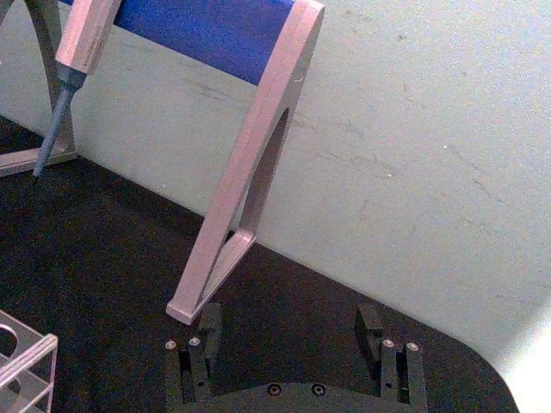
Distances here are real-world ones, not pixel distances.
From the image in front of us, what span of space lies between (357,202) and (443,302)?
164mm

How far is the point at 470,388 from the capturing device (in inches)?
13.78

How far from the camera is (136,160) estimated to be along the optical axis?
0.471 m

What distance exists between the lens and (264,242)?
17.82 inches

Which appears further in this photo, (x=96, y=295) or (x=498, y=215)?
(x=498, y=215)

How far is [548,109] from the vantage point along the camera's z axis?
0.322 metres

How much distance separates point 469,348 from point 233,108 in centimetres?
41.0

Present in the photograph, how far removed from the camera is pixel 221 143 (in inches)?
16.89

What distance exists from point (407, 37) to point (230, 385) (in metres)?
0.355

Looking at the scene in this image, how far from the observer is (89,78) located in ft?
1.480

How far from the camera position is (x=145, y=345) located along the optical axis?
0.861ft

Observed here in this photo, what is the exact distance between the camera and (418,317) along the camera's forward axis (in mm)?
427

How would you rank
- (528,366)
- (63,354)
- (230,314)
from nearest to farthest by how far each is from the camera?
(63,354)
(230,314)
(528,366)

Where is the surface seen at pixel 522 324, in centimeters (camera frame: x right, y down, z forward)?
(29.3, 13.9, 39.5)

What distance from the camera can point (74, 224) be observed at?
0.356 m

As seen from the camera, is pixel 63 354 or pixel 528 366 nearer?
pixel 63 354

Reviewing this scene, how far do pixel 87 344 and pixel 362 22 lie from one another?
0.377 metres

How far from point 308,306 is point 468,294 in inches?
7.71

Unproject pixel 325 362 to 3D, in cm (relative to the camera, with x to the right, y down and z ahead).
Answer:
(4.8, 14.4, 31.1)

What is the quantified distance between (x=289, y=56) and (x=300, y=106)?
0.452ft

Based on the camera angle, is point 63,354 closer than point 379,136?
Yes

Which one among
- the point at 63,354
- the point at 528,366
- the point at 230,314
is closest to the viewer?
the point at 63,354

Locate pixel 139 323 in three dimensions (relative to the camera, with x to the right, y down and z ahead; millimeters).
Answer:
(-111, 96, 278)
